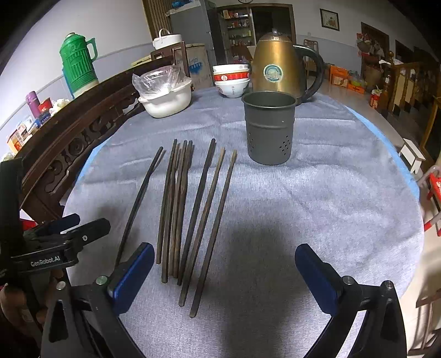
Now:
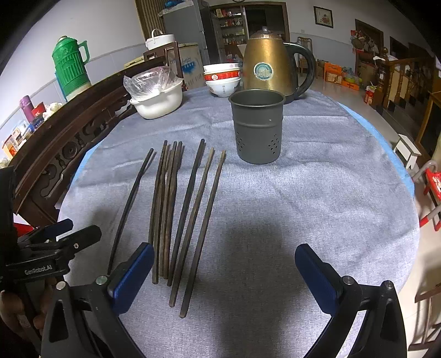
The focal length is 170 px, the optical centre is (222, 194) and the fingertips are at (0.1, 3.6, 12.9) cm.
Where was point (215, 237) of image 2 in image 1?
[226, 237]
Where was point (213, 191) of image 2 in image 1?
[225, 190]
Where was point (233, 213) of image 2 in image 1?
[245, 213]
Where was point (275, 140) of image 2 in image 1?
[286, 141]
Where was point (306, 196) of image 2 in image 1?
[316, 197]
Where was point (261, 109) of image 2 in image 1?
[274, 110]
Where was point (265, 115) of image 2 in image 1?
[277, 116]
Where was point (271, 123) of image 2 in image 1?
[284, 124]
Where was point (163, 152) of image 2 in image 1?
[173, 150]
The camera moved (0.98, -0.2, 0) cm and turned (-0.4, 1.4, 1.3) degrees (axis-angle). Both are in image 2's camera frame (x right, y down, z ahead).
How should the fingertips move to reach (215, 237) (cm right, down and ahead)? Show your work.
Same point in image 1: (226, 237)
Lens distortion: small
Corrected for the turn = (226, 237) rotated by (0.4, -1.4, -1.3) degrees = (223, 236)
Disparity in x = 223 - 215 = 8 px, too small to triangulate
Estimated depth ≈ 19.6 cm
Right of the camera = (x - centre x) × depth / focal length = (215 - 222) × 19.6 / 170 = -0.8 cm
Down from the camera = (y - centre y) × depth / focal length = (237 - 194) × 19.6 / 170 = 5.0 cm
From the fingertips = (right, down, depth) - fingertips = (-0.8, 5.0, 19.6) - (0.1, 3.6, 12.9) = (-0.9, 1.4, 6.7) cm
Between the fingers? no
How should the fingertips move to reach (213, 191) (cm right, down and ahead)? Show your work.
Same point in image 1: (225, 190)
Lens distortion: small
Corrected for the turn = (225, 190) rotated by (0.4, -1.4, -1.3) degrees = (221, 189)
Disparity in x = 221 - 213 = 8 px, too small to triangulate
Estimated depth ≈ 24.0 cm
Right of the camera = (x - centre x) × depth / focal length = (213 - 222) × 24.0 / 170 = -1.3 cm
Down from the camera = (y - centre y) × depth / focal length = (191 - 194) × 24.0 / 170 = -0.4 cm
From the fingertips = (right, down, depth) - fingertips = (-1.3, -0.4, 24.0) - (0.1, 3.6, 12.9) = (-1.4, -4.0, 11.1) cm
Between the fingers? no
